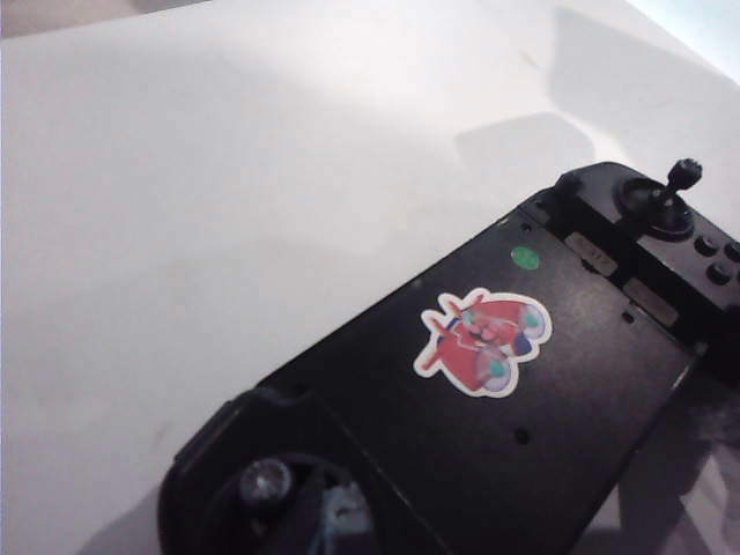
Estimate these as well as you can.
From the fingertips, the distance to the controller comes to 7.5cm.
